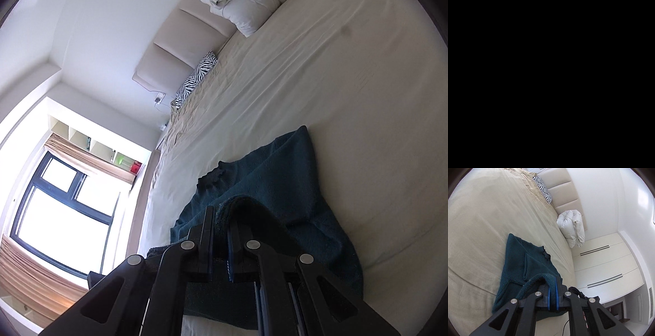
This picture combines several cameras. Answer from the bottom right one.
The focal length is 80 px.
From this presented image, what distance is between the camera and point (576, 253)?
230.7 centimetres

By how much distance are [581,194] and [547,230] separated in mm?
1480

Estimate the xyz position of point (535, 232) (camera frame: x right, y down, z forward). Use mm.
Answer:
(-84, -138, 412)

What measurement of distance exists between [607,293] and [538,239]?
188.5cm

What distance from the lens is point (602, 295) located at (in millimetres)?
1378

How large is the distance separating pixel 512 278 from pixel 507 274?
1.9 cm

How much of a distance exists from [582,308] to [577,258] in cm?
227.4

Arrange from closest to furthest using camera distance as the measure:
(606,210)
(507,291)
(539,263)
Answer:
(507,291)
(539,263)
(606,210)

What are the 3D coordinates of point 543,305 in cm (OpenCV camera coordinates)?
(-0.8, 4.6, 6.5)

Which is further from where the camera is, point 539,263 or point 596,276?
point 596,276

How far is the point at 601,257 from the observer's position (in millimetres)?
1876

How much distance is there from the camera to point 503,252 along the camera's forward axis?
7.45 inches

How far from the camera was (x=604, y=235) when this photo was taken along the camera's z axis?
84.26 inches

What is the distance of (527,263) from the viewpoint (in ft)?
0.853

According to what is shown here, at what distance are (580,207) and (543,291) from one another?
1843 mm

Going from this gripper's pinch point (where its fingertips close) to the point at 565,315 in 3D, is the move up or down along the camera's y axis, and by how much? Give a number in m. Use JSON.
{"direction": "down", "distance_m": 0.412}

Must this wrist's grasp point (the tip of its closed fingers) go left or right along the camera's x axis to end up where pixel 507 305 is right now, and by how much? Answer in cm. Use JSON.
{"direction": "left", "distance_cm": 3.9}

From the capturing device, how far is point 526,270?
247 mm

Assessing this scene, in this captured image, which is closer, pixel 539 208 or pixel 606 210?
pixel 539 208

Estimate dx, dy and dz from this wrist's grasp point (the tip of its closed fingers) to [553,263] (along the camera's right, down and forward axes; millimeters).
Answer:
(16, 6, 400)

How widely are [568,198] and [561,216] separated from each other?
437 millimetres

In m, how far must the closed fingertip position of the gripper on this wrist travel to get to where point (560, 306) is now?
0.068

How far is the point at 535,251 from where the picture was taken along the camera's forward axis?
350mm

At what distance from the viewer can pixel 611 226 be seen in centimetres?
179.9

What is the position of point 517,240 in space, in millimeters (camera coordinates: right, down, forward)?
(-113, -55, 245)

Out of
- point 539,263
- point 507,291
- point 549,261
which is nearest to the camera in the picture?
point 507,291

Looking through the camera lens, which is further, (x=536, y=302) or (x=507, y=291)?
(x=507, y=291)
